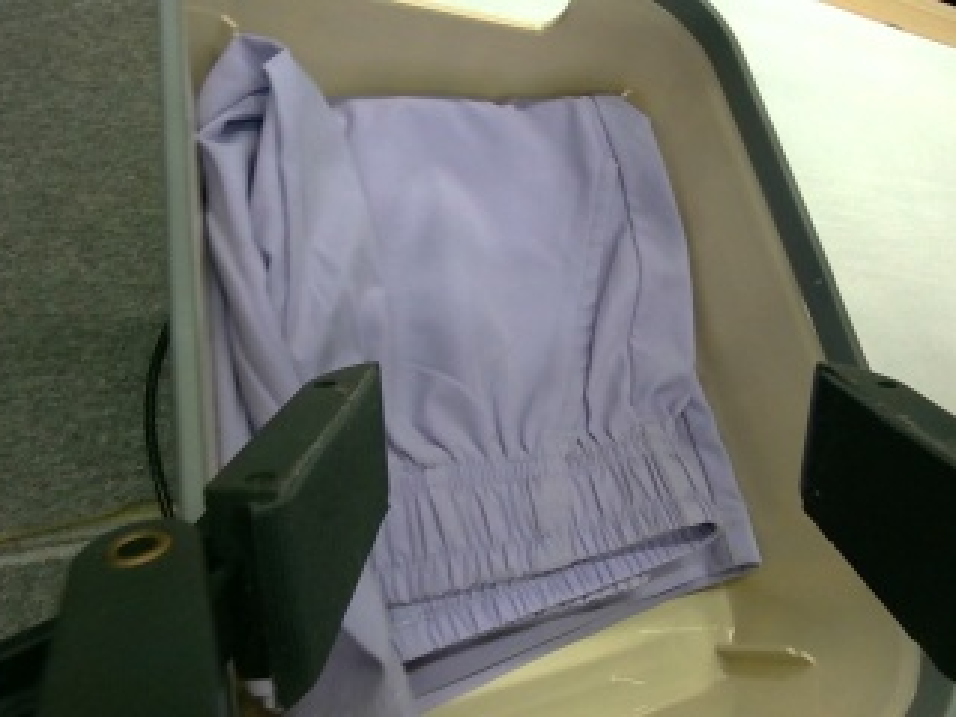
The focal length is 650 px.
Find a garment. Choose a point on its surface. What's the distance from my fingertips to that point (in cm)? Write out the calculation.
Where the fingertips would meet: pixel (599, 401), depth ~ 11.4 cm
Garment: pixel (509, 270), depth ~ 25.5 cm
Ahead = object depth - fingertip depth = 25.5 - 11.4 = 14.1 cm
Right of the fingertips ~ -2.3 cm
Down from the fingertips ~ -4.2 cm
Straight-line distance = sqrt(ahead**2 + right**2 + down**2) = sqrt(14.1**2 + (-2.3)**2 + (-4.2)**2) = 14.9 cm
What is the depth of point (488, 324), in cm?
23.8
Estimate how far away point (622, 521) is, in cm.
20.9
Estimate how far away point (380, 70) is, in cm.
25.1
